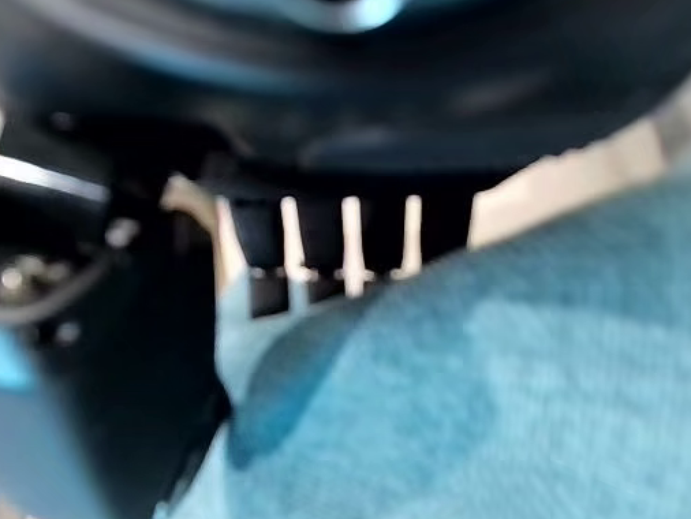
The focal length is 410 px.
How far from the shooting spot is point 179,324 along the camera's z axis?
7.7 cm

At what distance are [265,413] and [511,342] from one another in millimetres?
55

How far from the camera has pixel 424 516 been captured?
0.073 m

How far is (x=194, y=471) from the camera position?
94mm

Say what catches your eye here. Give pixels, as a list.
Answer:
- teal cushion [594,414]

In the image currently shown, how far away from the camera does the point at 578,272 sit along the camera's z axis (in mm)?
71

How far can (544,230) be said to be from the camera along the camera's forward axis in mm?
80

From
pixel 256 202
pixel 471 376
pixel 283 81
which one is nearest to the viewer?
pixel 283 81

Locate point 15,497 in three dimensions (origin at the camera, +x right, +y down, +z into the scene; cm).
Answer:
(-6.0, 4.3, 7.7)

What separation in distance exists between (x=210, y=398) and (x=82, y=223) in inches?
1.80

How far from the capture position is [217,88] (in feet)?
0.175

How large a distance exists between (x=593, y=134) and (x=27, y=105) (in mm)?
81

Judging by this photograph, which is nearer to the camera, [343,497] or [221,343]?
[343,497]

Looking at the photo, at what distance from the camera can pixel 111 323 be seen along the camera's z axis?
0.211 ft

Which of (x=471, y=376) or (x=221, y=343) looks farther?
(x=221, y=343)

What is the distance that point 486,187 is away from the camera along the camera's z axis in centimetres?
9.5

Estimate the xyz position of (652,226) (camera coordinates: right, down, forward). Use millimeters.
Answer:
(55, -6, 71)

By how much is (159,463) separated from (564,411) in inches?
3.04
